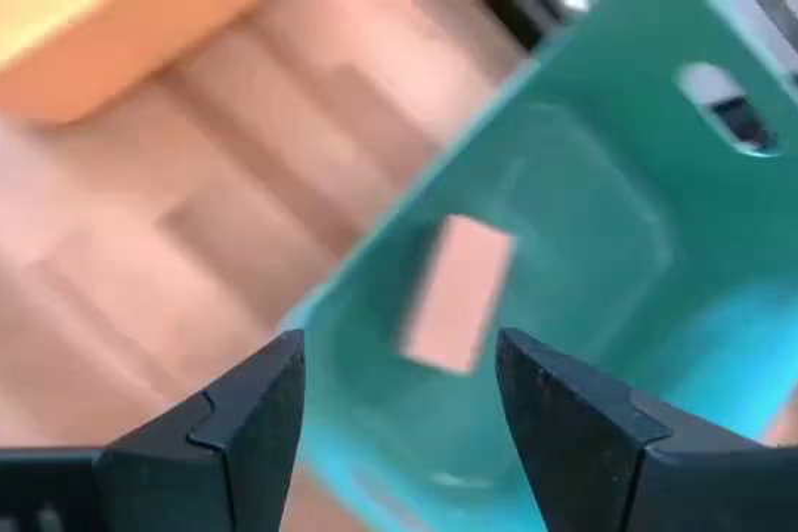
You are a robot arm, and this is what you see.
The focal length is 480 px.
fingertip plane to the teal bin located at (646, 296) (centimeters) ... 12.4
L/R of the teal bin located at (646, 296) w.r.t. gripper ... right
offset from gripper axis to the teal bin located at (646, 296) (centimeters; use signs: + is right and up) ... [13.4, -4.2]
